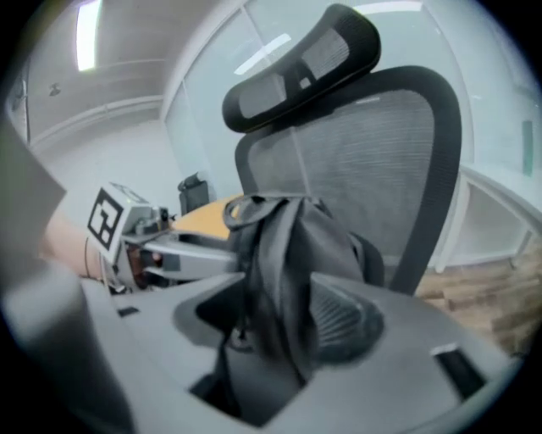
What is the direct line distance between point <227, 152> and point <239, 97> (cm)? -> 93.7 cm
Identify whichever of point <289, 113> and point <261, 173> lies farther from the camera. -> point <261, 173>
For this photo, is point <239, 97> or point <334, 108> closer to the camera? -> point <334, 108>
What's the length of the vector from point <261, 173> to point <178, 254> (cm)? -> 32.3 cm
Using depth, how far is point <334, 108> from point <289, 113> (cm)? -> 10.7 cm
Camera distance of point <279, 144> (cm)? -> 30.6 cm
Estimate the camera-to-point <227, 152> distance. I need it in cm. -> 107.0 cm
